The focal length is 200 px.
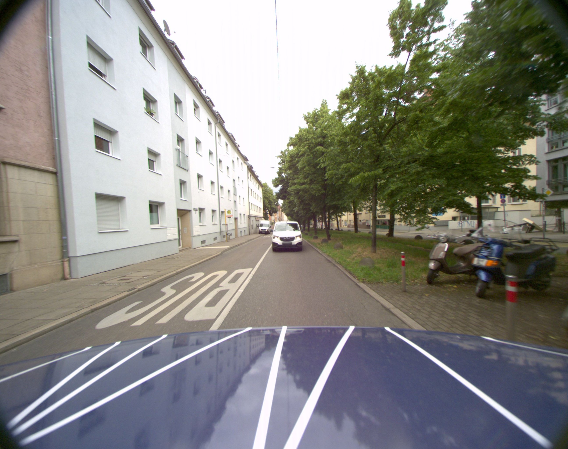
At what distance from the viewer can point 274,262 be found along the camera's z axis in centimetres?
897

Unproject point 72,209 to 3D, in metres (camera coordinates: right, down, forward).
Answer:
(-6.80, -0.55, 6.37)

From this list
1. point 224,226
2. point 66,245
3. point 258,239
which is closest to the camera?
point 66,245

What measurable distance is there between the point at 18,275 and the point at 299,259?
8.67 meters

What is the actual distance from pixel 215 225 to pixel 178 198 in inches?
257

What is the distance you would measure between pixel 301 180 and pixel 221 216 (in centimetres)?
1071

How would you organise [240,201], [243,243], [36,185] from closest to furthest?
[36,185]
[243,243]
[240,201]

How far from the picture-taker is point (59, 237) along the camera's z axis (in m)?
6.19

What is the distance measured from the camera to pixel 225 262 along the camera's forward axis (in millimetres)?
9757

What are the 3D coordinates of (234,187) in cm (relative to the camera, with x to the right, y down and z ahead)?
(-677, -524, 2670)

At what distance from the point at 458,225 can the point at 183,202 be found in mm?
31098

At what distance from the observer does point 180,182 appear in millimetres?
13519

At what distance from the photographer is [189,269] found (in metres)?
8.35

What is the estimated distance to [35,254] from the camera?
574 centimetres

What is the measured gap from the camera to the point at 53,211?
20.3ft

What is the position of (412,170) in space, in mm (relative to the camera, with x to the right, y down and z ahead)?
(4249, -1858, 6661)

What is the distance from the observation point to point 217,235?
19625 millimetres

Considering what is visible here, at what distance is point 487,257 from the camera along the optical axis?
3693 mm

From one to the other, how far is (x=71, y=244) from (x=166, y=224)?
4.99 metres

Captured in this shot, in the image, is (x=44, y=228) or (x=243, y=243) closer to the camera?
(x=44, y=228)

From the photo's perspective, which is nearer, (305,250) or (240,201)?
(305,250)

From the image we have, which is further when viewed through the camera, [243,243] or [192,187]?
[243,243]

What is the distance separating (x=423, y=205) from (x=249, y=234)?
3055 cm
